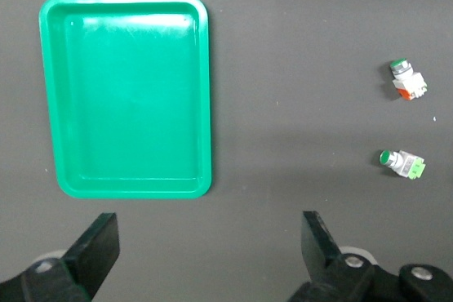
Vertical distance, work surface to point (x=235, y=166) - 0 centimeters.
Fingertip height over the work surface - 38 centimeters.
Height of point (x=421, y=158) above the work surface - 2 centimeters.
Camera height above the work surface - 53 centimeters.
